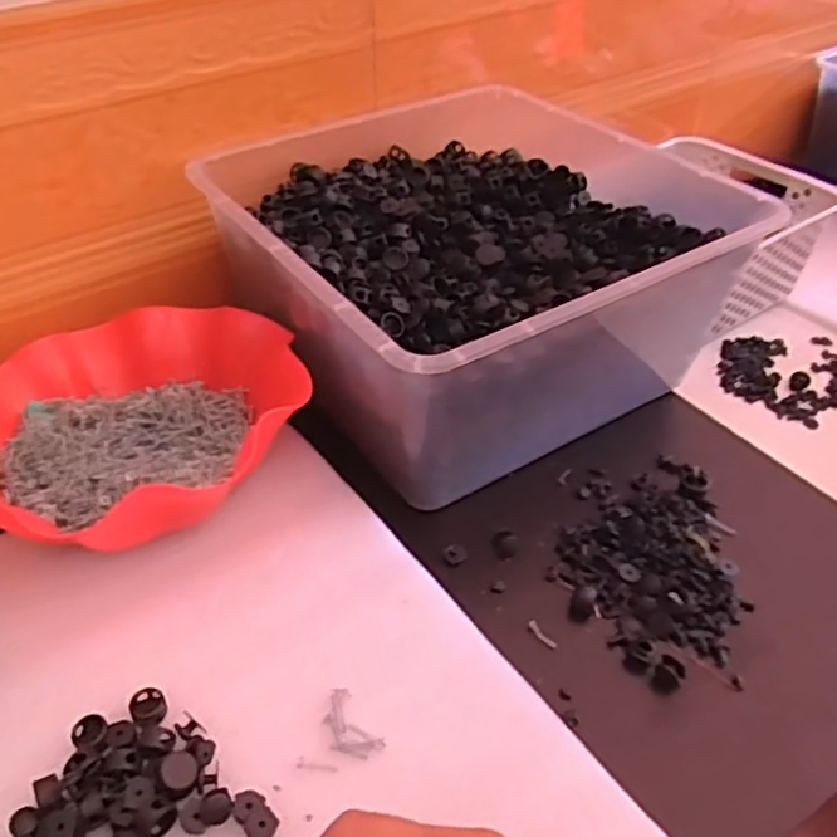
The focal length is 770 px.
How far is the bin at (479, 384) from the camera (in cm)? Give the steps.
Opposite edges: (332, 415), (774, 196)
True size ≈ 36.1 cm
Apparent size = √((774 − 332)² + (415 − 196)²) = 493 px
Distance = focal length × true size / apparent size = 770 × 36.1 / 493 = 56.4 cm
